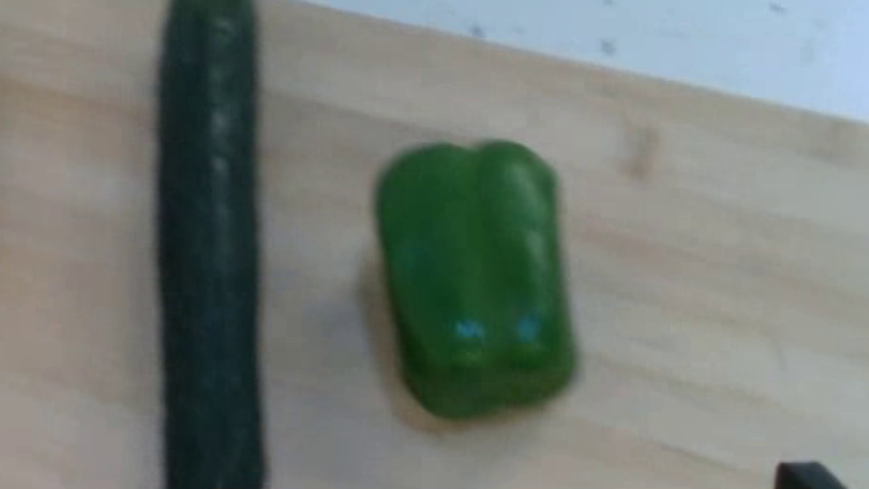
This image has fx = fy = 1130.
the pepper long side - 0.089 meters
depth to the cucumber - 0.400 meters
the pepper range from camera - 0.354 meters
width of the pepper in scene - 0.055 meters
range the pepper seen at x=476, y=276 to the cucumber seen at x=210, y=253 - 0.099 meters
